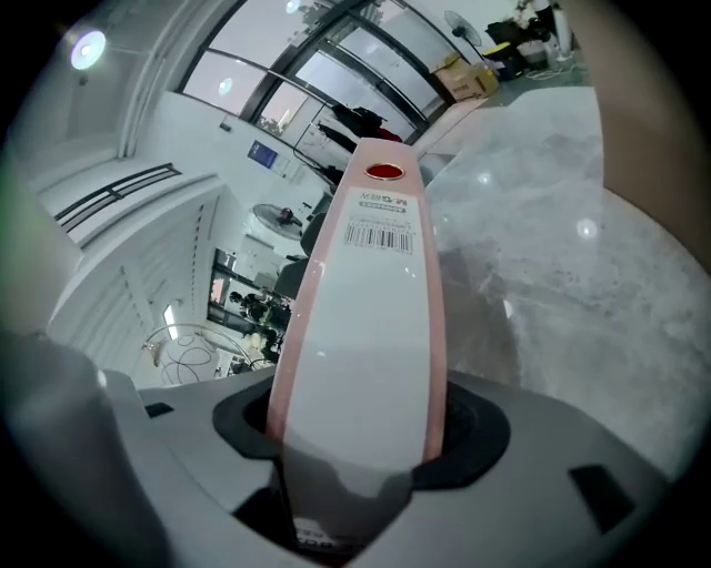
Query: Estimate the distance between the camera and the surface at x=298, y=171. Give it in metres.
Result: 2.32 meters from the camera.
Query: depth of the surface at x=459, y=170
Give it in metres.
Result: The depth is 0.28 meters.
Query: In this image, which is closer: the surface at x=258, y=178 or the surface at x=203, y=266?
Result: The surface at x=258, y=178 is closer to the camera.
Query: Guess how far the surface at x=481, y=151 is from the lens. Give it in metres.
Result: It's 0.24 meters away.
Query: The surface at x=258, y=178 from the surface at x=481, y=151, distance in metres?
Result: Roughly 3.13 meters in a straight line.
